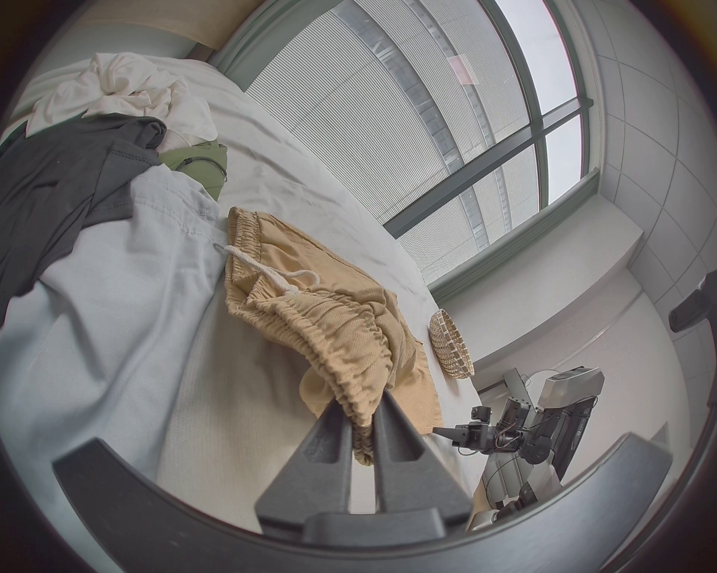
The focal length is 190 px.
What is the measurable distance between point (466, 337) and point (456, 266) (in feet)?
2.46

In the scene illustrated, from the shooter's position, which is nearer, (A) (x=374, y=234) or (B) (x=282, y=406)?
(B) (x=282, y=406)

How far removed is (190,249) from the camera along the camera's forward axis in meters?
0.14

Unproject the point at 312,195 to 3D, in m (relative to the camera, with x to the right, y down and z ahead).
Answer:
(-0.124, -0.244, 0.476)

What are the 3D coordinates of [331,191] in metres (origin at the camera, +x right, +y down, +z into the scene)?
(-0.100, -0.358, 0.675)

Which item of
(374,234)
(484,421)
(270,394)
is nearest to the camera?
(270,394)

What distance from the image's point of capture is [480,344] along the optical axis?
1.71 meters

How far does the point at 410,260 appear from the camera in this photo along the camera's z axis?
1.38m

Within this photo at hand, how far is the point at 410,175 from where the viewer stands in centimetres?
122.4

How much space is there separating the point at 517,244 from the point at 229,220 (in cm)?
230.9

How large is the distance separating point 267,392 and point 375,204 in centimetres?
141.3

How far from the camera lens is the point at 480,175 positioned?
45.40 inches

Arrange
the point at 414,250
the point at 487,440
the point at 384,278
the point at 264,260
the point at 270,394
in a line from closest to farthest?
the point at 270,394 → the point at 264,260 → the point at 487,440 → the point at 384,278 → the point at 414,250

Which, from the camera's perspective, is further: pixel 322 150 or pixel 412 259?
pixel 412 259

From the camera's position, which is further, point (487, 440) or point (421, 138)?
point (421, 138)

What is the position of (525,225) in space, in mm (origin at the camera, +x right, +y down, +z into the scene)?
(1663, -607, 1493)

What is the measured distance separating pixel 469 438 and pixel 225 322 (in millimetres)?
445

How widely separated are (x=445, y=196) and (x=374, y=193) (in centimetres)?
52.3

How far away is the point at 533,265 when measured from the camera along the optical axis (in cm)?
157.2

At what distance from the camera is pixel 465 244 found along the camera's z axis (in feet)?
5.54

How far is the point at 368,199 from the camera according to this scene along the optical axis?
1311 millimetres

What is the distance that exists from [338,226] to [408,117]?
1029mm

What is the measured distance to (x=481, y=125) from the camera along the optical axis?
956 mm
